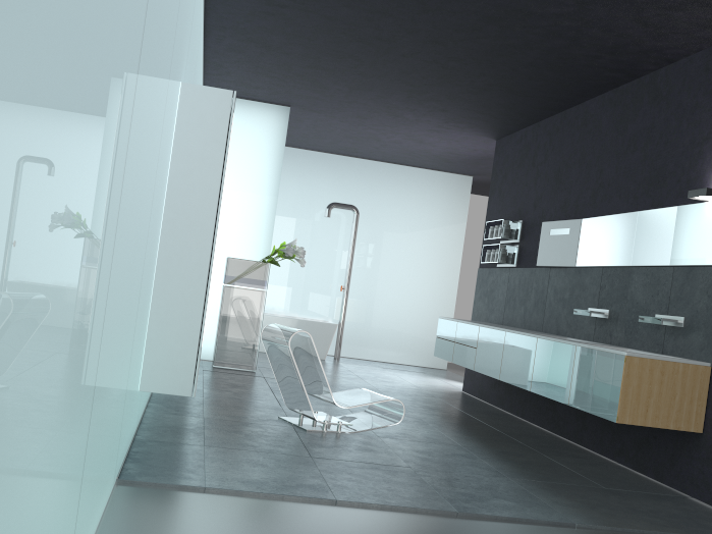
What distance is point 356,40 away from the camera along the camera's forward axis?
920cm

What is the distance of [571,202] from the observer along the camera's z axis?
1042 centimetres

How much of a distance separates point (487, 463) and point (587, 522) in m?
1.75

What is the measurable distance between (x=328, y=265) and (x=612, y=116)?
8192mm

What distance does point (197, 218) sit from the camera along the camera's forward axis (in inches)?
254

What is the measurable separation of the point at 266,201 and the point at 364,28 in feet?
15.3

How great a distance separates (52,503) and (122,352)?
1.90 m

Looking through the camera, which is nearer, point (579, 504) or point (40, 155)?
point (40, 155)

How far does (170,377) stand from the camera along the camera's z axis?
6408 millimetres

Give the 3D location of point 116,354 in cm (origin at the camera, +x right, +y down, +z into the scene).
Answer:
(-107, 39, 401)

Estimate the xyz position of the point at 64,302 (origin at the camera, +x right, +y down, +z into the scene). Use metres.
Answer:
(-0.72, 0.09, 2.21)

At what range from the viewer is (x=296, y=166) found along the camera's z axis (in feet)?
55.5

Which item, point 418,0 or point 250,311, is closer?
point 418,0

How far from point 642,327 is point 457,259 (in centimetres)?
916

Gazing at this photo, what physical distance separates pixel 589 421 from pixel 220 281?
19.2 feet

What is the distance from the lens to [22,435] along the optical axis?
1.87 meters

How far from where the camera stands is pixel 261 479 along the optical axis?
18.7ft

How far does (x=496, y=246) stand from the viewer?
40.4 ft

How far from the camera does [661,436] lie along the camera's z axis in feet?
25.4

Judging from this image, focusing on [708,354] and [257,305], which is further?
[257,305]

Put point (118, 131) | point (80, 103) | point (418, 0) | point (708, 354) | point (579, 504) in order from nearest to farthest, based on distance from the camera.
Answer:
point (80, 103) → point (118, 131) → point (579, 504) → point (708, 354) → point (418, 0)

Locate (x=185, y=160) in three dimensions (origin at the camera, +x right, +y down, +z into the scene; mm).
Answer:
(-1210, -756, 6434)

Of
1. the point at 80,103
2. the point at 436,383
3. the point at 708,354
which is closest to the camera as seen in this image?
the point at 80,103
